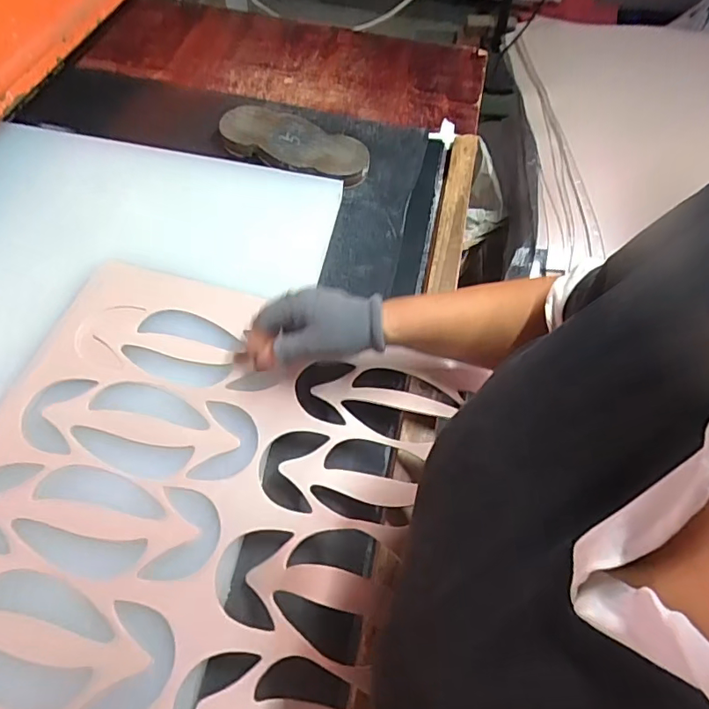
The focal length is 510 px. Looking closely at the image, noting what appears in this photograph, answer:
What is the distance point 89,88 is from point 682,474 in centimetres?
97.5

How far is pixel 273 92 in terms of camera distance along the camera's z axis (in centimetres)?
79.1

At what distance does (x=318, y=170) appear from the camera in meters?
0.660

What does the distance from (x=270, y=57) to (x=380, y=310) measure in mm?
599

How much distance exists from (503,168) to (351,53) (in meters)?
0.623

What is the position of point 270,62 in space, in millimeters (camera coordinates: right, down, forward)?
(-135, -467, 818)

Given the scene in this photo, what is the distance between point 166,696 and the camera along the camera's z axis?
352mm

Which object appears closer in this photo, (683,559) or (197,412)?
(683,559)

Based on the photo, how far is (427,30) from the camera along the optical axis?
189.5 centimetres

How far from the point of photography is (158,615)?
37.5 centimetres

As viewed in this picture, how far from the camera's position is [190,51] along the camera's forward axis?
80.5cm

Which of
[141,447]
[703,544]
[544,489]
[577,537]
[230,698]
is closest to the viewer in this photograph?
[703,544]

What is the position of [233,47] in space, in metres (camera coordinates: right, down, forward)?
(-0.196, -0.496, 0.826)

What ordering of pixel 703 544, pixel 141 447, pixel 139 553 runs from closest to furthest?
pixel 703 544, pixel 139 553, pixel 141 447

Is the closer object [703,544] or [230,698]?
[703,544]

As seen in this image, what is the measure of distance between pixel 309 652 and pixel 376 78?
2.664ft

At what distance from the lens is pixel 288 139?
68.4 centimetres

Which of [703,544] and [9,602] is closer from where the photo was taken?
[703,544]

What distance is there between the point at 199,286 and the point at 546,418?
1.315 feet

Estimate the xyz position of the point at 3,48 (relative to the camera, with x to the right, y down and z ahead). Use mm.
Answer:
(-420, -366, 612)

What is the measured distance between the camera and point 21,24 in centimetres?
61.8

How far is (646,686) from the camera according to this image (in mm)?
144

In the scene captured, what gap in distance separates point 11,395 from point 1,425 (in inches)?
1.18
